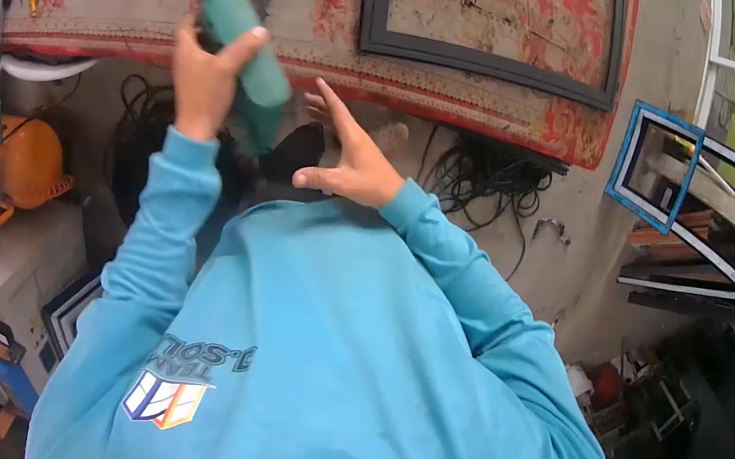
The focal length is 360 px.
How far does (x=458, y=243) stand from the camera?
41.9 cm

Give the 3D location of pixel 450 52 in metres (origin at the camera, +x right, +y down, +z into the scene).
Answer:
(0.146, -0.279, 0.522)

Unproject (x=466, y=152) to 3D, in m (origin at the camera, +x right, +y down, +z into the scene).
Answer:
(0.423, -0.306, 1.435)

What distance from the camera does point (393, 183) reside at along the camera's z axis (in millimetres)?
421

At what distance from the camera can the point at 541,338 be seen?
1.188ft

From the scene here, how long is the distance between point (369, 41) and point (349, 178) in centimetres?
24.6

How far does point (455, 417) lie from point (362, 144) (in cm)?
30.3

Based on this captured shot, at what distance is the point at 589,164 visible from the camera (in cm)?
67.3

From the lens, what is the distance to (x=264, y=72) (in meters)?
0.33

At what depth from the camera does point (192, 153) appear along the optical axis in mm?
311

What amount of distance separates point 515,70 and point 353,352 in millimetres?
551

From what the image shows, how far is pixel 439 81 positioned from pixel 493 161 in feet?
3.25

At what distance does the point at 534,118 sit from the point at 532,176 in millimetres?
1010

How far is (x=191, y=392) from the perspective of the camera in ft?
0.61

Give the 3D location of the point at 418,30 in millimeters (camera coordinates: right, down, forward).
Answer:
(92, -305, 495)

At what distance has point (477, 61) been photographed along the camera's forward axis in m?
0.54

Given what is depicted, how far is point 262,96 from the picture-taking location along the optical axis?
329 millimetres

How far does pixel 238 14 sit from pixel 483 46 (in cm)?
40.7
